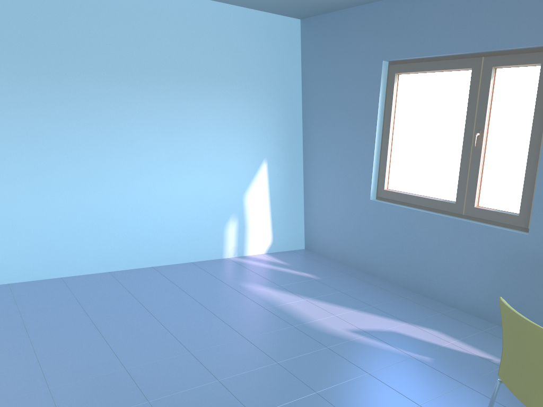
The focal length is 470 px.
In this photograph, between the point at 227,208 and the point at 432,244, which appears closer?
the point at 432,244

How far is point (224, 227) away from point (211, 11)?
2085 mm

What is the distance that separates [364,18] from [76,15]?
2517 mm

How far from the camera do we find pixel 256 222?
4895mm

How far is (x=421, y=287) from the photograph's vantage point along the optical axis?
13.1ft

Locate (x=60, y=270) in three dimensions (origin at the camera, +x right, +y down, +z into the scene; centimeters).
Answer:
(-177, 56, 394)

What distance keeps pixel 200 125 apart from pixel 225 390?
8.89 feet

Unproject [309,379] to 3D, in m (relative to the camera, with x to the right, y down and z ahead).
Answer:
(0.21, 0.97, 2.59)

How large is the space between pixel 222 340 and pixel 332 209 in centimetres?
225

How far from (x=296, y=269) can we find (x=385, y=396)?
6.97 ft

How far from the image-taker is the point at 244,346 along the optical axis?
2.92 meters

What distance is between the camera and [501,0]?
3301 mm

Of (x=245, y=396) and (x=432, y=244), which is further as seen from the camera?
(x=432, y=244)

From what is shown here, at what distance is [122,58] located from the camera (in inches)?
159

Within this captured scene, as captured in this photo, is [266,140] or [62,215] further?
[266,140]

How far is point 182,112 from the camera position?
4.38 m

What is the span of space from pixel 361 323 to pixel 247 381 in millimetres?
1137

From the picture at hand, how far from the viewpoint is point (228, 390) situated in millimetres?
2441

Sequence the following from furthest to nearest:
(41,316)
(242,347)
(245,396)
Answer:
(41,316) > (242,347) > (245,396)

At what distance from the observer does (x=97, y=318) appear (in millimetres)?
3207

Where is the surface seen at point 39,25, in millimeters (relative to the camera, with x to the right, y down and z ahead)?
(-1811, -1393, 3671)

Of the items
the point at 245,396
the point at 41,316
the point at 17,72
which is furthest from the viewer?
the point at 17,72

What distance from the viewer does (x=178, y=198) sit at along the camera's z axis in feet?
14.4
